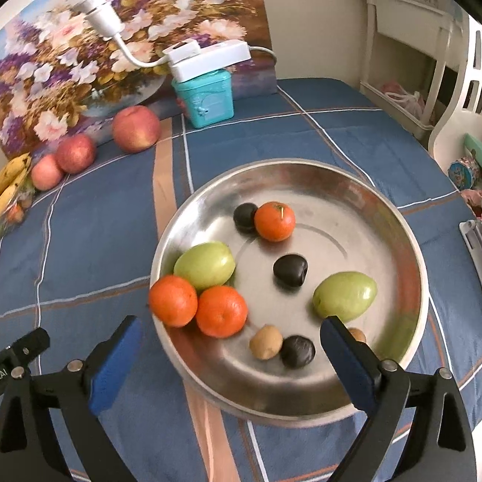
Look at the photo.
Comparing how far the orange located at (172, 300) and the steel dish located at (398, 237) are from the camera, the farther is the steel dish.
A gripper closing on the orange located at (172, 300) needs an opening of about 3.5 cm.
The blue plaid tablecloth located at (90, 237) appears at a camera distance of 24.5 cm.
